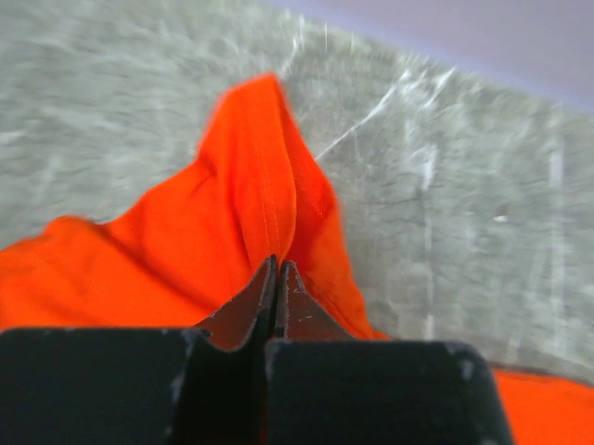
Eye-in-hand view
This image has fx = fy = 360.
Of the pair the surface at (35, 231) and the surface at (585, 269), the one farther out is the surface at (585, 269).
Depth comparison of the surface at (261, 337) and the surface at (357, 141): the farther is the surface at (357, 141).
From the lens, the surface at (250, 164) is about 20 centimetres away.
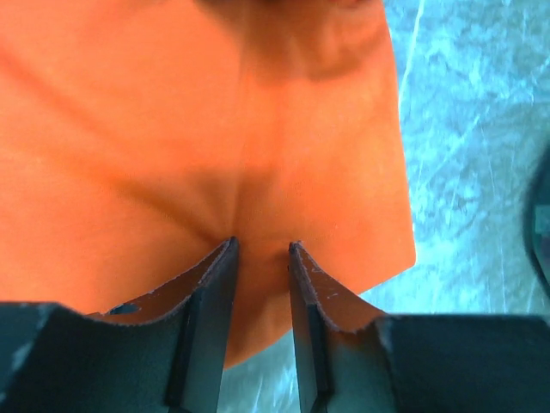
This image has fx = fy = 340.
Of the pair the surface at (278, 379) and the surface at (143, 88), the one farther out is the surface at (278, 379).
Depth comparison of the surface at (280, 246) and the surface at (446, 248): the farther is the surface at (446, 248).
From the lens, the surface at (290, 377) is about 18 centimetres away.
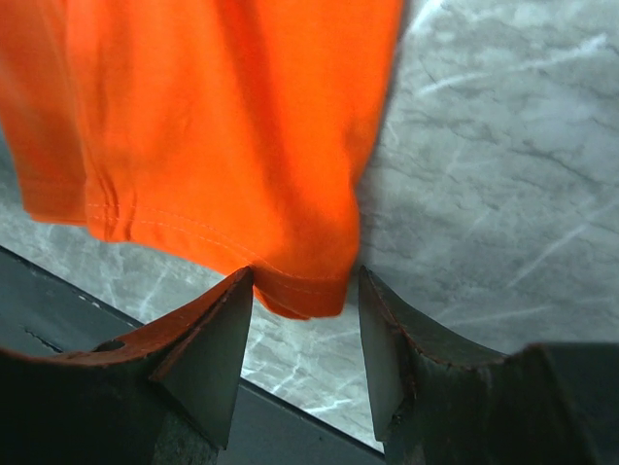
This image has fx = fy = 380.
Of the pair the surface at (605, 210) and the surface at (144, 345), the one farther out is the surface at (605, 210).
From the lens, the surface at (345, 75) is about 11 centimetres away.
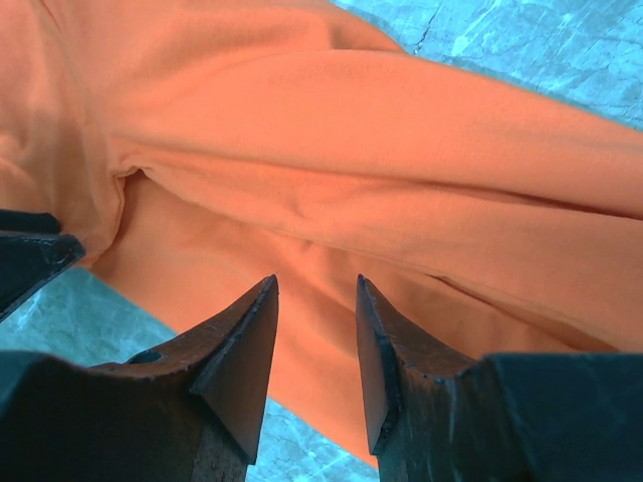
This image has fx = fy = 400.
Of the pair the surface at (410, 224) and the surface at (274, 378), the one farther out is the surface at (274, 378).
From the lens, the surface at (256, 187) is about 17 centimetres away.
